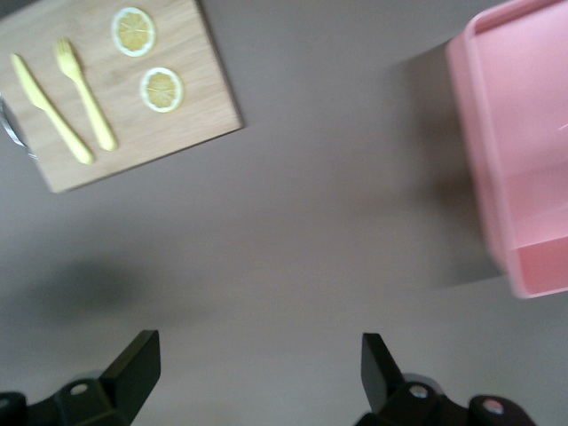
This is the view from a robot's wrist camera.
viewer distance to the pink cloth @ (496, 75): Not in the image.
est. distance the surface at (280, 201) to the surface at (511, 303): 384 millimetres.
